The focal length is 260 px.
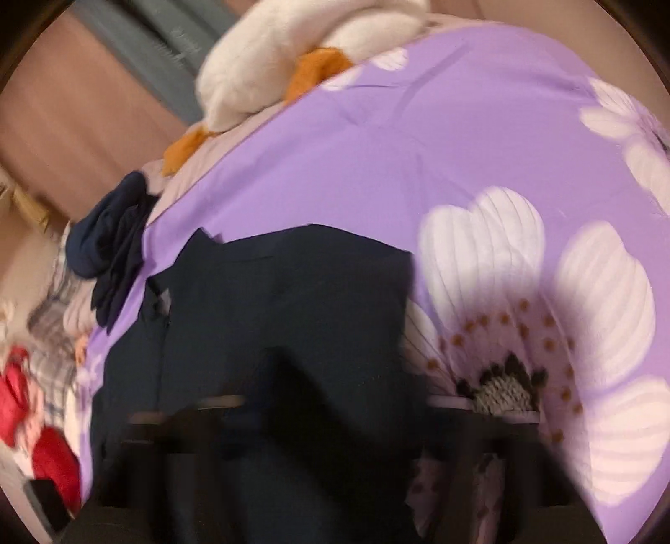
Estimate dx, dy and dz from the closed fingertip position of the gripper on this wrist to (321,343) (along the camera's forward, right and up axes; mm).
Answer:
(10, -8, 6)

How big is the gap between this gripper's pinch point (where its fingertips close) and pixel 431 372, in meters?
0.053

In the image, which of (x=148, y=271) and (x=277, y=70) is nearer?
(x=277, y=70)

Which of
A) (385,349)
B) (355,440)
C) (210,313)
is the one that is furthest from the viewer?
(210,313)

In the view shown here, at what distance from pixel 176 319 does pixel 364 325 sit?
0.252 meters

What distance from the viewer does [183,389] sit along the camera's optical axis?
0.212 m

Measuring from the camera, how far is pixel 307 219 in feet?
0.824

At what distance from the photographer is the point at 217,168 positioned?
0.347 metres

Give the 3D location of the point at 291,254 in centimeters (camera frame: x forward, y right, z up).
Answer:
(20.2, -3.3, 2.6)

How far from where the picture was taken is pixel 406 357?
140 mm

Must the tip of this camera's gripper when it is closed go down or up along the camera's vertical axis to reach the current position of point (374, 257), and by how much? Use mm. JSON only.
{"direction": "up", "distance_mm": 56}

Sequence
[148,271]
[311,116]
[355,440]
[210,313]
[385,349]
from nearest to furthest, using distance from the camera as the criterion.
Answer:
1. [355,440]
2. [385,349]
3. [210,313]
4. [311,116]
5. [148,271]

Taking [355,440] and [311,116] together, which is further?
[311,116]

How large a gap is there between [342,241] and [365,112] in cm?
20.3

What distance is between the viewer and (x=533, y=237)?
0.421 feet

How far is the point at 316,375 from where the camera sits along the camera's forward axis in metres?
0.128

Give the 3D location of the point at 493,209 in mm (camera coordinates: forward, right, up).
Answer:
(152, 114, 55)

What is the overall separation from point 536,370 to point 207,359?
0.821 feet

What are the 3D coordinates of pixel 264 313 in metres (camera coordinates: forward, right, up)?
(0.193, -0.054, -0.020)

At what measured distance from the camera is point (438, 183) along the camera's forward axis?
18.9 centimetres

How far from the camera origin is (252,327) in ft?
0.645

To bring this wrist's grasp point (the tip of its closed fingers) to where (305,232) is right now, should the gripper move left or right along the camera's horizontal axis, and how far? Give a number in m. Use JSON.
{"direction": "left", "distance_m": 0.024}

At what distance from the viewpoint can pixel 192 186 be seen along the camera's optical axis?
37.1cm

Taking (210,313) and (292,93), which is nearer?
(210,313)

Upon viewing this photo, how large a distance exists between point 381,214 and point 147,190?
1.888 ft

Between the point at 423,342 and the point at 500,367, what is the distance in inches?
1.86

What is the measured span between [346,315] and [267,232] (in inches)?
6.82
